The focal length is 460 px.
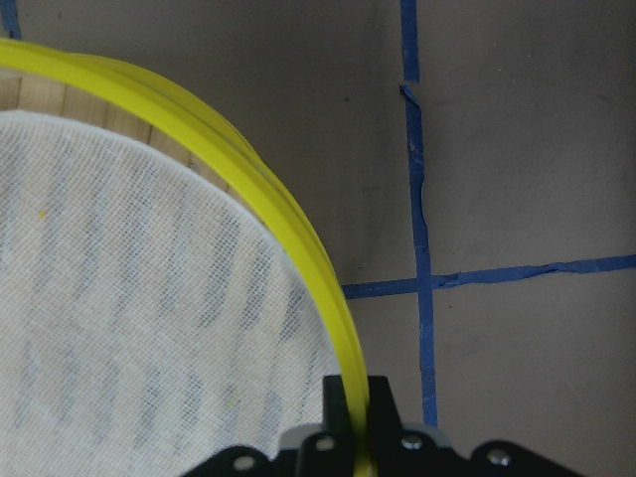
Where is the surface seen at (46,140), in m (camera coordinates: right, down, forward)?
(-0.085, -0.030, 0.143)

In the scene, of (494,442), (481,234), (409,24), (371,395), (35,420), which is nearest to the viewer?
(494,442)

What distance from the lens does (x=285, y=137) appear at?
295 mm

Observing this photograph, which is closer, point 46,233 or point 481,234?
point 46,233

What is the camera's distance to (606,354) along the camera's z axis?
0.33 m

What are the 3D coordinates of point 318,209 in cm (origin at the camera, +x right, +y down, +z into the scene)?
(-0.1, -1.9, 30.4)

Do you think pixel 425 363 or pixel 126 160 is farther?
pixel 425 363

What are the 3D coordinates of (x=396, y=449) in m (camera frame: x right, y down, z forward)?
(0.018, 0.051, 0.111)

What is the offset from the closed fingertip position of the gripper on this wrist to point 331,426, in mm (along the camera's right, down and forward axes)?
(-9, -7, -37)

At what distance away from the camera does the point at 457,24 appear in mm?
292

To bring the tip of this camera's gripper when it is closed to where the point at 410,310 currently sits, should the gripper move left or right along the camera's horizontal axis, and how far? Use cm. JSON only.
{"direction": "right", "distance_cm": 5.1}

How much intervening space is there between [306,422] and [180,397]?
0.05 metres

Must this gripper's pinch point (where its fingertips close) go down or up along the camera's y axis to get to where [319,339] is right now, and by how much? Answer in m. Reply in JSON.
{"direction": "up", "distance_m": 0.023}

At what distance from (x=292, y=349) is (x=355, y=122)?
0.18m

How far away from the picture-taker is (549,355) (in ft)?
1.08

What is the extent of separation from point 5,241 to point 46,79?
0.185 ft

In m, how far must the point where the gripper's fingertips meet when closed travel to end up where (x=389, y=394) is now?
0.02

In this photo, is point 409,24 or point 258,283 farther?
point 409,24

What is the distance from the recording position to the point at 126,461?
168mm

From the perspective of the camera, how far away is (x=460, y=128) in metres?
0.30

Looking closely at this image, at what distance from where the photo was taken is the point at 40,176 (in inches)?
5.80

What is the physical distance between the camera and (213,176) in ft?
0.48

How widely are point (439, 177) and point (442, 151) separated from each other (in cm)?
1.7

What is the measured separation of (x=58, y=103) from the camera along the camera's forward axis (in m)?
0.14

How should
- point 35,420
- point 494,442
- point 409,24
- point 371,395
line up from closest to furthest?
point 494,442 < point 371,395 < point 35,420 < point 409,24

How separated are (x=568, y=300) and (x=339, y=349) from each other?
257mm

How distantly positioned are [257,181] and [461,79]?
0.22 m
